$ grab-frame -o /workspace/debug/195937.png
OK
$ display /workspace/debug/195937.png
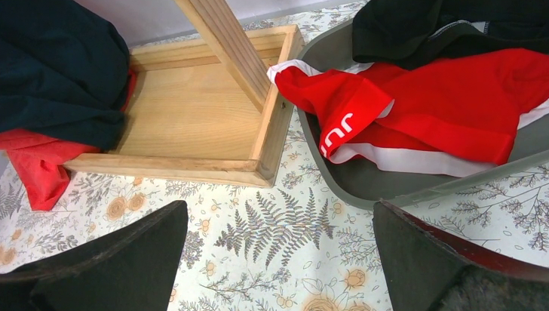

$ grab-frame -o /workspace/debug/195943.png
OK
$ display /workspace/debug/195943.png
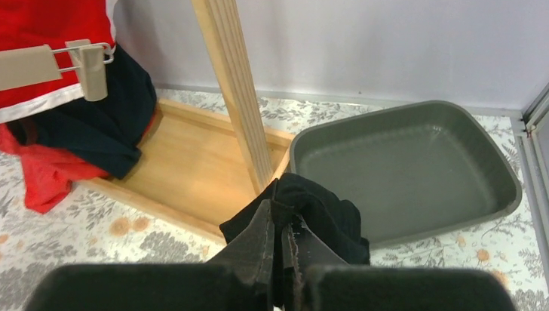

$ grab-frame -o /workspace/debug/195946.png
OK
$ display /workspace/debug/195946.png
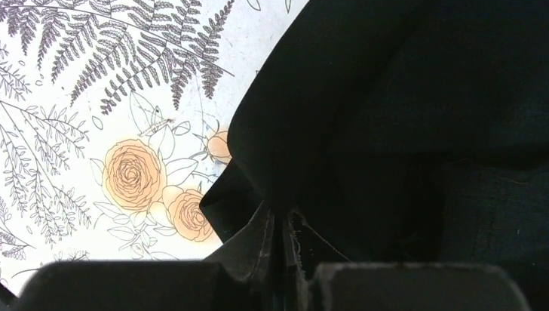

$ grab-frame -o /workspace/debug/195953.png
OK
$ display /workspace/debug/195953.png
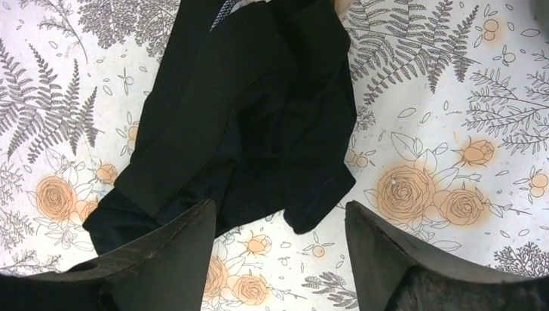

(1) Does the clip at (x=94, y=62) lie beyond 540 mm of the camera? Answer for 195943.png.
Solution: No
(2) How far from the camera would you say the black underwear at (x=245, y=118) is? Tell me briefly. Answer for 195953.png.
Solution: Maybe 206 mm.
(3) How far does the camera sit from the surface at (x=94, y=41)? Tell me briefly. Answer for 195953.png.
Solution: 265 mm from the camera.
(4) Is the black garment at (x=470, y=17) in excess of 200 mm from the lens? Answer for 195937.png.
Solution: Yes
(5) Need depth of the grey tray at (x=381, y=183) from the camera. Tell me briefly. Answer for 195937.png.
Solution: Around 372 mm.
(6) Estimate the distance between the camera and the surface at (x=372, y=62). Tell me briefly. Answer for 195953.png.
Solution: Roughly 229 mm from the viewpoint.
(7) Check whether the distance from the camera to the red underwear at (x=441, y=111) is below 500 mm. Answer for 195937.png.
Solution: Yes
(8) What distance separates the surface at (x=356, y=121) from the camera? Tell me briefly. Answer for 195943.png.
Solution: Its depth is about 635 mm.
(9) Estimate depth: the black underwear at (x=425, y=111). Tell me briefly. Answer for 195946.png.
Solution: The camera is 132 mm from the black underwear at (x=425, y=111).
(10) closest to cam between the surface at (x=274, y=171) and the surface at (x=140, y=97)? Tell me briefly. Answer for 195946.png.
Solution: The surface at (x=274, y=171) is closer to the camera.
